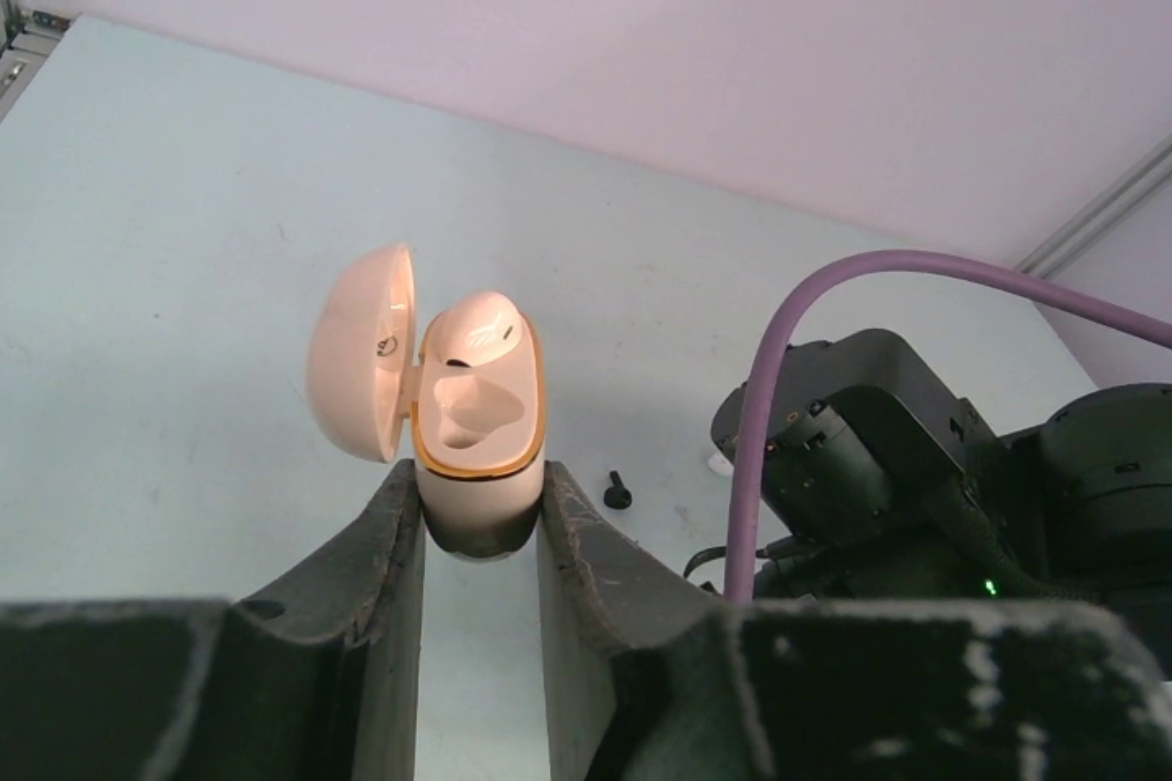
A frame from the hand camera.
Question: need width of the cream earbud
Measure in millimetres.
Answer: 17

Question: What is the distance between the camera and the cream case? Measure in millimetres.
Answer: 121

